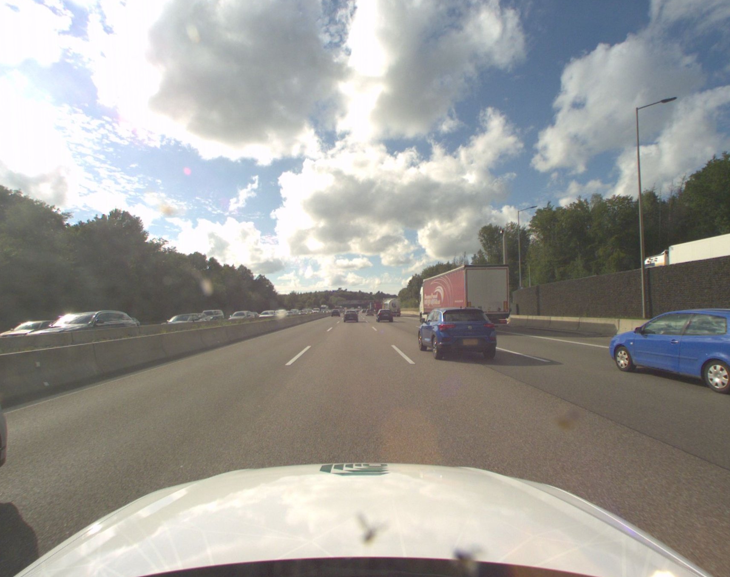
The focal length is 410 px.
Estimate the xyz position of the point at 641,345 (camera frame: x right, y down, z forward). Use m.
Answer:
(5.95, 1.24, 9.16)

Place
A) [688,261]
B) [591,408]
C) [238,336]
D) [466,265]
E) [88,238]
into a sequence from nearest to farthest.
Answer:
[591,408] < [238,336] < [466,265] < [688,261] < [88,238]

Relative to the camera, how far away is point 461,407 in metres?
6.22

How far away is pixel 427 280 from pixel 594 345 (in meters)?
20.7

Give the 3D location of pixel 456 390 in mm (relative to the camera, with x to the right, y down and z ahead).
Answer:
(1630, 1848, 7501)

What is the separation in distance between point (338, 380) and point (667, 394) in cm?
587

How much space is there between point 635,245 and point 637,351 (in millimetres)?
83296

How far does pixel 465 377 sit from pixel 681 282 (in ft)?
62.9

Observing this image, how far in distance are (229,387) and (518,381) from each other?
229 inches

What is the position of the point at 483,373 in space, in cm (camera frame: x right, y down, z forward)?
(268, 194, 954)

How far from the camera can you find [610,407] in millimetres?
6167

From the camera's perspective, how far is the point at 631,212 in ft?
254

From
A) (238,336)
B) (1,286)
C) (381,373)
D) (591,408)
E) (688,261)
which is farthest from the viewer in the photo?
(1,286)

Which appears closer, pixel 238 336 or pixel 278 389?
pixel 278 389

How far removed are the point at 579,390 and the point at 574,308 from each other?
89.5 ft

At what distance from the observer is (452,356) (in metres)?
10.9

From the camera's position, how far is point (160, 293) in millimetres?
71050

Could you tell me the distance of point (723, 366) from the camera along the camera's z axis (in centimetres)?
717

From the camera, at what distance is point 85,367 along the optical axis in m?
9.16

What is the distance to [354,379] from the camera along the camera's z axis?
8.85 meters

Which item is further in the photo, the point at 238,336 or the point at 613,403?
the point at 238,336

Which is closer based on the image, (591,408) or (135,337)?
(591,408)

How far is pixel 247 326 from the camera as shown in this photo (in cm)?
2399
